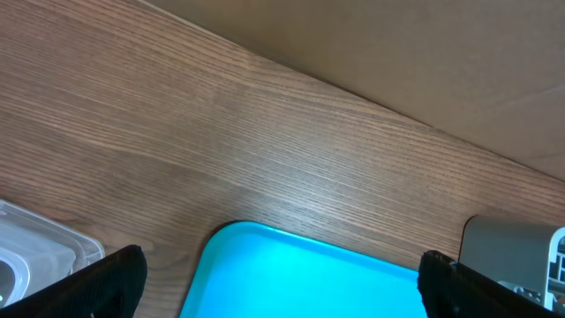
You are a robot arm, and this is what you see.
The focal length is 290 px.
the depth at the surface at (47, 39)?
Close to 32.0 centimeters.

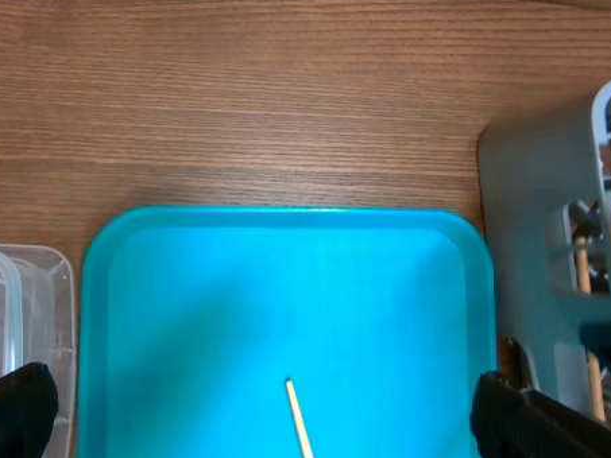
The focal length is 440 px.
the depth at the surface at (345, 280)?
Close to 33.6 centimeters.

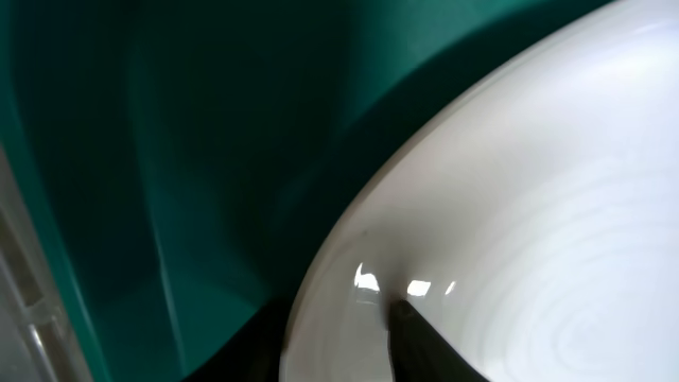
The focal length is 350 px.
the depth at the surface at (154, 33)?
Close to 7.0 centimeters.

